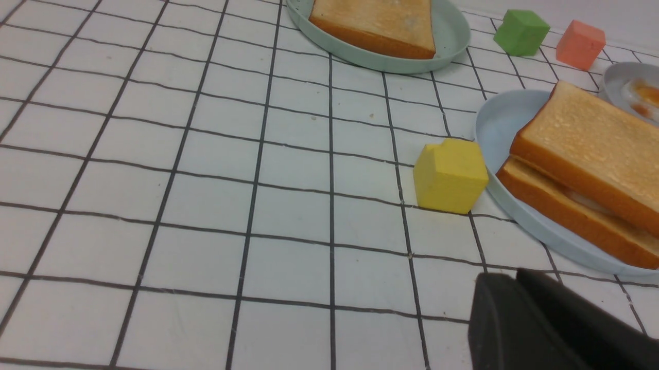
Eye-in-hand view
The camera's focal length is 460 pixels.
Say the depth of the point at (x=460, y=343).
Approximately 25.2 centimetres.

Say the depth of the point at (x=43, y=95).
Approximately 30.8 centimetres.

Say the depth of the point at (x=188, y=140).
Approximately 31.2 centimetres.

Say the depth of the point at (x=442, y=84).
Approximately 45.7 centimetres.

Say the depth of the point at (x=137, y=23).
Approximately 39.8 centimetres.

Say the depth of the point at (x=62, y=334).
Approximately 20.5 centimetres.

